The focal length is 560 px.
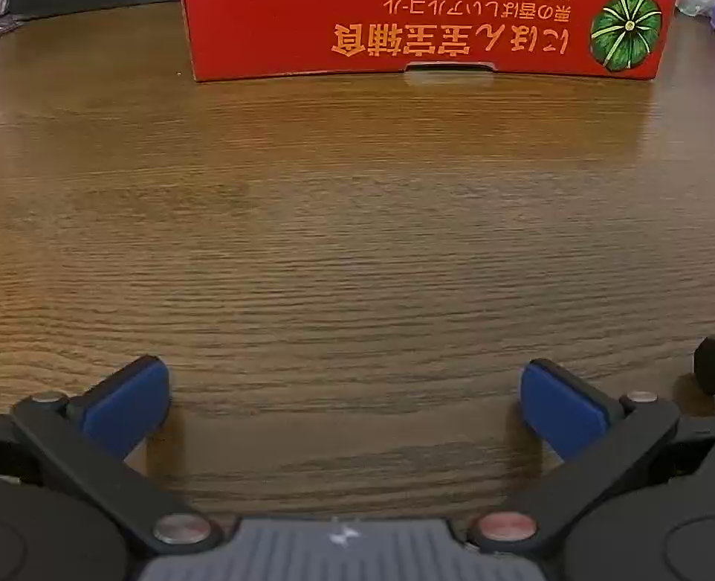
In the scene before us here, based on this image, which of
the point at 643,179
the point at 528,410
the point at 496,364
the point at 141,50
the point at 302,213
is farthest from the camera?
the point at 141,50

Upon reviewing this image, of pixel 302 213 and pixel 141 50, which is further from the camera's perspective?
pixel 141 50

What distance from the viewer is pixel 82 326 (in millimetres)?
177

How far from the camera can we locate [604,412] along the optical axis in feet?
0.333

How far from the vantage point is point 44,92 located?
32.0 cm

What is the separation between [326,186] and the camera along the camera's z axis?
238 mm

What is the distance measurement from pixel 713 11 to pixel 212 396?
2.149ft

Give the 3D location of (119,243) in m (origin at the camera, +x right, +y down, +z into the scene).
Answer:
(-0.096, -0.017, 0.209)

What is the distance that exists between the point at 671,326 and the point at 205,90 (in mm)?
278

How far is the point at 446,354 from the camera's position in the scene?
0.174 m

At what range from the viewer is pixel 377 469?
145 millimetres

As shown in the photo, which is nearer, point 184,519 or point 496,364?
point 184,519

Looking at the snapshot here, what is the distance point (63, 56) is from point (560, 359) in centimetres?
41.8

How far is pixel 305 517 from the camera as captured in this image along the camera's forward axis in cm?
13.4

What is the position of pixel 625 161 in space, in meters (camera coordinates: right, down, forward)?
(0.140, -0.064, 0.261)

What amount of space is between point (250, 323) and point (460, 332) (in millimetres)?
69

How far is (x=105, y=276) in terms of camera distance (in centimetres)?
19.5
